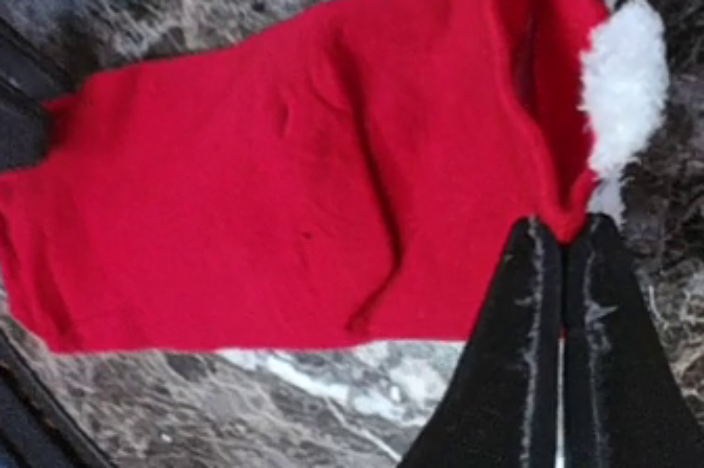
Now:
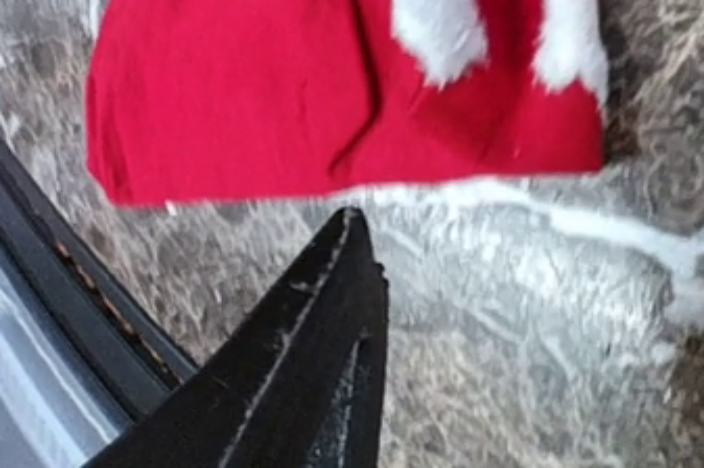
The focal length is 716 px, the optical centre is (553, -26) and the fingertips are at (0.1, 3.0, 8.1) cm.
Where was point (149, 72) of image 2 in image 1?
[89, 209]
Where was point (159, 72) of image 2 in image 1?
[107, 210]
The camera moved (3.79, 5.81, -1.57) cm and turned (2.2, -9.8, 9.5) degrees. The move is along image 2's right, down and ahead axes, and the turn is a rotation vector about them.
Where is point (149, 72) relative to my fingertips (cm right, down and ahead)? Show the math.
Match in image 1: (89, 209)
Lens distortion: too large to triangulate
Depth by eye ≈ 19.6 cm
Right of the camera ≈ -12.5 cm
Down from the camera ≈ 3.0 cm
From the fingertips = (right, down, depth) − fingertips = (-12.5, 3.0, 19.6) − (0.1, 3.0, 8.1) = (-12.6, 0.0, 11.5) cm
Between the fingers? no
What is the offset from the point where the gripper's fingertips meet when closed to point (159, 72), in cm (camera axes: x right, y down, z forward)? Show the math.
Match in image 1: (107, 210)
Lens distortion: too large to triangulate
Depth by eye ≈ 19.4 cm
Right of the camera ≈ -12.0 cm
Down from the camera ≈ 3.0 cm
From the fingertips = (right, down, depth) − fingertips = (-12.0, 3.0, 19.4) − (0.1, 3.0, 8.1) = (-12.1, 0.0, 11.3) cm
Between the fingers? no
